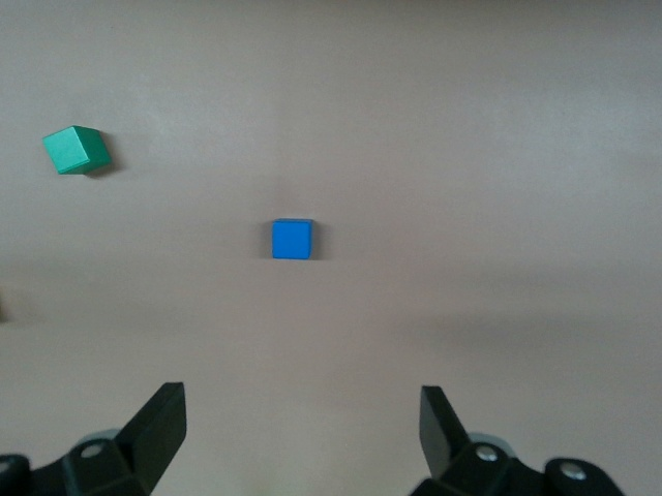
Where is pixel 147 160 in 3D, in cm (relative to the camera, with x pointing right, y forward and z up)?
(-26.4, 56.3, 12.6)

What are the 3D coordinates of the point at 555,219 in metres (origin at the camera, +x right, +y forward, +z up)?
(0.313, 0.560, 0.043)

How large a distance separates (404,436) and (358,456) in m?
0.082

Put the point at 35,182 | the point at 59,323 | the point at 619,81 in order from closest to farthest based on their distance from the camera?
the point at 619,81 < the point at 35,182 < the point at 59,323

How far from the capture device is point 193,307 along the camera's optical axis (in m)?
0.602

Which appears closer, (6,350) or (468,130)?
(468,130)

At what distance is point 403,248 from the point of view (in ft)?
1.884

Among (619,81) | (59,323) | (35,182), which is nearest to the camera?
(619,81)

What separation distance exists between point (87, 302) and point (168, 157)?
258 millimetres

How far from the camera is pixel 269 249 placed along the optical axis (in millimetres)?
581

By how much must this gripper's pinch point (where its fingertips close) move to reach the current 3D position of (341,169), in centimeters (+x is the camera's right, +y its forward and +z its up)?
(2.2, 39.3, 17.1)

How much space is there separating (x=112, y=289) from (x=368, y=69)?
490 millimetres

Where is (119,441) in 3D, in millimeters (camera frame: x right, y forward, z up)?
(-60, 111, -54)

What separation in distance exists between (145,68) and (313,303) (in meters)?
0.401

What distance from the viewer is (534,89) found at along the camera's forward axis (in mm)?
530

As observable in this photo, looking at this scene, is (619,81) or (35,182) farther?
(35,182)

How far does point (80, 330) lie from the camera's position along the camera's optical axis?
0.614m

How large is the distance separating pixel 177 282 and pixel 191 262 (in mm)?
39

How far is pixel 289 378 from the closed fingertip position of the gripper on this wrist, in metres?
0.479

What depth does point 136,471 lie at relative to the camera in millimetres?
114

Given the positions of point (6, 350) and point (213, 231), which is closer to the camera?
point (213, 231)

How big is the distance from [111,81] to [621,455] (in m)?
0.942

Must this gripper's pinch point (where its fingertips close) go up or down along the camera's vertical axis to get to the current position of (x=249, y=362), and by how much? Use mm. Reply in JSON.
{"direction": "down", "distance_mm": 113}

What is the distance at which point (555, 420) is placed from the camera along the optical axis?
0.617 m

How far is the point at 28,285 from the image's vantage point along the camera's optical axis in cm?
60.3

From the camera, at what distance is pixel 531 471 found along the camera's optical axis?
105 millimetres

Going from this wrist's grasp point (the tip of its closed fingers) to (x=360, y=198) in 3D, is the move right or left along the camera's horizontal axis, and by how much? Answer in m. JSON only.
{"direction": "right", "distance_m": 0.048}
